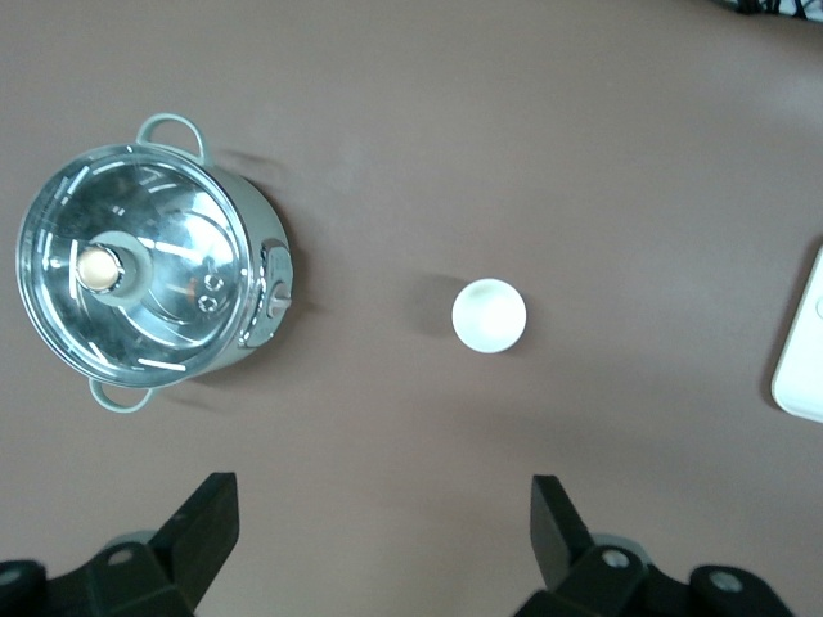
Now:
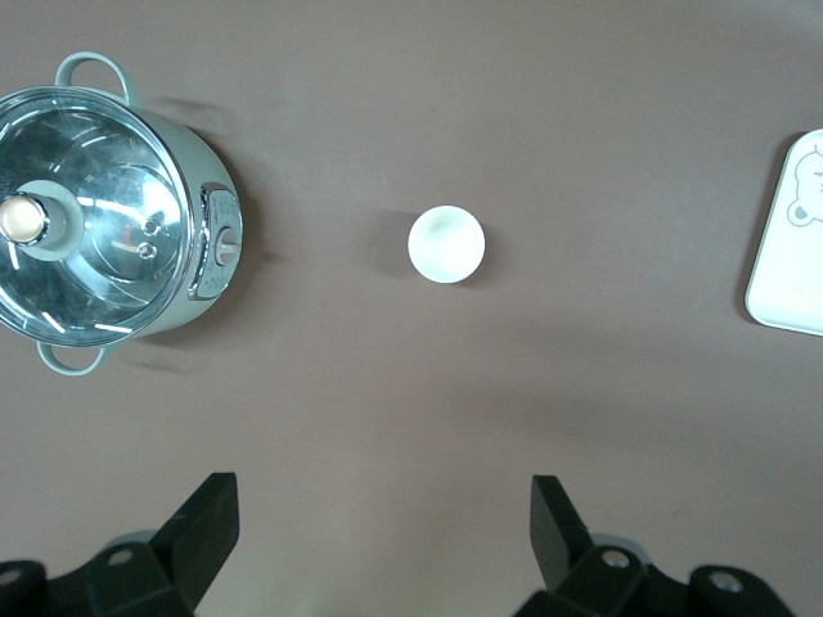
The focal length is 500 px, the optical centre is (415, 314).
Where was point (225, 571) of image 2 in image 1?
[238, 610]
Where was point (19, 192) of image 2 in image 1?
[97, 243]
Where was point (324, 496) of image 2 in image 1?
[344, 544]
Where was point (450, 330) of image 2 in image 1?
[482, 392]
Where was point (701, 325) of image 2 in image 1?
[726, 407]
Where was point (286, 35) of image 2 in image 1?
[348, 101]
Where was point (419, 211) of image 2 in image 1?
[463, 277]
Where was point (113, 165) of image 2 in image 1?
[176, 211]
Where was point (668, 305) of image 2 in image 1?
[695, 385]
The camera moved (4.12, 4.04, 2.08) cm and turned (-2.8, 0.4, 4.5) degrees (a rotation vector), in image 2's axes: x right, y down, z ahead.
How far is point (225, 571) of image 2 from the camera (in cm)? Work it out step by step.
Same point in image 1: (238, 610)
Lens distortion: small
Without the rotation = (238, 610) rotated by (2.8, -0.4, -4.5) degrees = (261, 591)
Shift in x = 261 − 225 = 36 px
Pixels from centre = 261 − 415 = -154 px
Depth = (focal length × move right − pixels from centre × move ahead) ÷ shift = (500 × 4.12 − (-154) × 2.08) ÷ 36 = (2060 − (-320.32)) ÷ 36 = 2380.32 ÷ 36 = 66.1 cm
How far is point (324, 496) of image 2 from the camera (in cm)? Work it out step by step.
Same point in image 1: (344, 544)
Lens distortion: small
Without the rotation = (344, 544) rotated by (2.8, -0.4, -4.5) degrees = (359, 520)
Shift in x = 359 − 324 = 35 px
Pixels from centre = 359 − 415 = -56 px
Depth = (focal length × move right − pixels from centre × move ahead) ÷ shift = (500 × 4.12 − (-56) × 2.08) ÷ 35 = (2060 − (-116.48)) ÷ 35 = 2176.48 ÷ 35 = 62.2 cm
